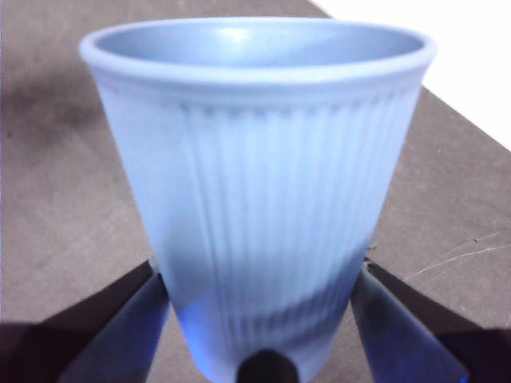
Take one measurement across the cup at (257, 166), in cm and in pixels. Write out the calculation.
True span ~ 9.3 cm
Endpoints: (257, 17), (257, 349)
Apparent span = 349 - 17 = 332 px
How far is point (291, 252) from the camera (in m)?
0.075
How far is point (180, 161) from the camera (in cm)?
6.2
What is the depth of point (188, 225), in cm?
7.2
